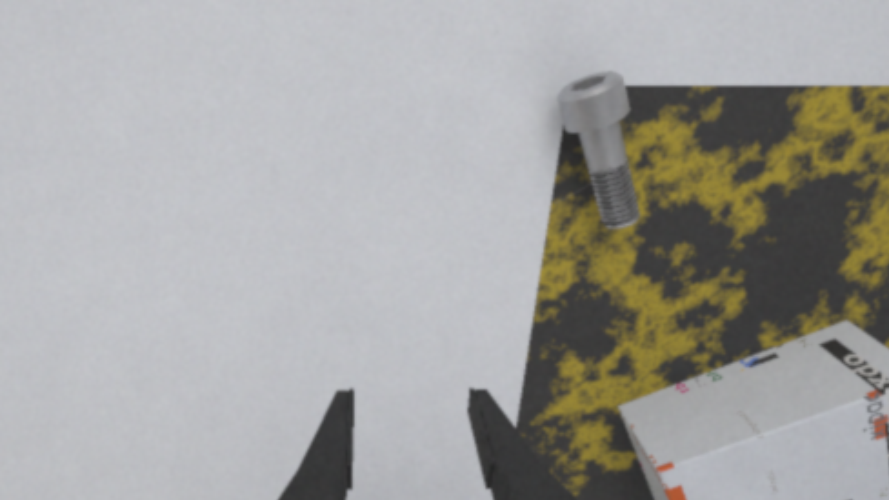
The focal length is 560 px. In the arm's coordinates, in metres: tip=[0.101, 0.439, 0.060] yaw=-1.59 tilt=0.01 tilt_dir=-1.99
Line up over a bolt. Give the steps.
Bolt: pixel (602, 142)
Spot straight below the gripper: (392, 254)
Gap right in the picture ≈ 0.061 m
Gap up in the picture ≈ 0.043 m
Picture right, in the arm's axes = (cos(yaw), sin(yaw)) = (cos(-1.59), sin(-1.59)) = (-0.019, -1.000)
Picture up, in the arm's axes = (-sin(yaw), cos(yaw)) = (1.000, -0.019)
Move = gap right × picture right + gap up × picture up = 0.061 × (-0.019, -1.000) + 0.043 × (1.000, -0.019) = (0.042, -0.062) m
Target = tip + move = (0.101, 0.439) + (0.042, -0.062) = (0.143, 0.377) m
Distance to move = √(0.042² + (-0.062)²) = 0.075 m
Lined up already (within 0.02 m)? 0.075 ≥ 0.02, so no
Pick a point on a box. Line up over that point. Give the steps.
Box: pixel (795, 459)
Spot straight below the gripper: (392, 254)
Gap right in the picture ≈ 0.142 m
Gap up in the picture ≈ -0.064 m
Picture right, in the arm's axes = (cos(yaw), sin(yaw)) = (cos(-1.59), sin(-1.59)) = (-0.019, -1.000)
Picture up, in the arm's axes = (-sin(yaw), cos(yaw)) = (1.000, -0.019)
Move = gap right × picture right + gap up × picture up = 0.142 × (-0.019, -1.000) + (-0.064) × (1.000, -0.019) = (-0.067, -0.141) m
Target = tip + move = (0.101, 0.439) + (-0.067, -0.141) = (0.034, 0.298) m
Distance to move = √((-0.067)² + (-0.141)²) = 0.156 m
Lined up already (within 0.02 m)? 0.156 ≥ 0.02, so no
